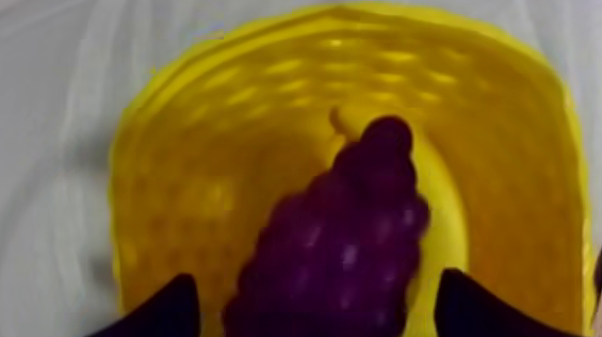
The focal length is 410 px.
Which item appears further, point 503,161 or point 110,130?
point 110,130

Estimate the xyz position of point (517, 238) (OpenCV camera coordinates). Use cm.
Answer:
(10.7, 3.4, 18.1)

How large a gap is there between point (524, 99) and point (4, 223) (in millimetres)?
386

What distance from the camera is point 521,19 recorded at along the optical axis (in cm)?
25.3

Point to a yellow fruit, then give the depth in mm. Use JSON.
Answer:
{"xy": [443, 210], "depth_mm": 222}

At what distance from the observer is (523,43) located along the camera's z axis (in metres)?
0.251

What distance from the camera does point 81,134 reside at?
285 millimetres

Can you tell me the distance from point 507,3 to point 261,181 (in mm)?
216

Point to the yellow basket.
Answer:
[208, 111]

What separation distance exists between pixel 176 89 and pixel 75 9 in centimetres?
22.2

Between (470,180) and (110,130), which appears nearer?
(470,180)

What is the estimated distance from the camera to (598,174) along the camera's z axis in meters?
0.238

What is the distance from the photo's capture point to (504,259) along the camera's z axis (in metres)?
0.192

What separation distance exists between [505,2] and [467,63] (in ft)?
0.446

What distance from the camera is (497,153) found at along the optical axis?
188mm

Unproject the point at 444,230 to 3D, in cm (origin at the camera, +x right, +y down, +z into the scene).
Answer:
(8.1, 3.5, 22.2)

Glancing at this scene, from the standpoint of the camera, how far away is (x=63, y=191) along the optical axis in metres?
0.283

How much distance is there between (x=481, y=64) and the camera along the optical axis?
6.53 inches

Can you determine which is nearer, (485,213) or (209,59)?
(209,59)
